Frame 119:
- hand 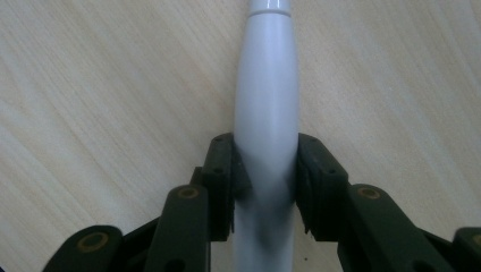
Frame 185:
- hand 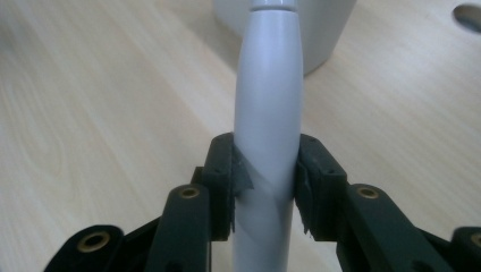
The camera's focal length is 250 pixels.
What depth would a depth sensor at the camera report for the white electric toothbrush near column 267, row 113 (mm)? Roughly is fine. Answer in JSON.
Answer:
{"result_mm": 80}
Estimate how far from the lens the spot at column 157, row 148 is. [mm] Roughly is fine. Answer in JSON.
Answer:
{"result_mm": 222}
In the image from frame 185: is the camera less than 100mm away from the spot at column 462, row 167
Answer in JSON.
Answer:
{"result": false}
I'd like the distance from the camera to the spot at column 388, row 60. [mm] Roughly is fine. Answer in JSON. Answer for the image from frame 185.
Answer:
{"result_mm": 261}
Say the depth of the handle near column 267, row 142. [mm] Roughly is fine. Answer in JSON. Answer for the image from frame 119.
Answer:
{"result_mm": 82}
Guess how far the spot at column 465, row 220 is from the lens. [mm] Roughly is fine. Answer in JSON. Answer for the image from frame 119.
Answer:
{"result_mm": 124}
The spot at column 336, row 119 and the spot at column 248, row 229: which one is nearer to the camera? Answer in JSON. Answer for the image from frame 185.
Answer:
{"result": "spot at column 248, row 229"}
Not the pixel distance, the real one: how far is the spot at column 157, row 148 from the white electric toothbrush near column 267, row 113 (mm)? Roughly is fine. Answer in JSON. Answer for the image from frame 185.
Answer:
{"result_mm": 165}
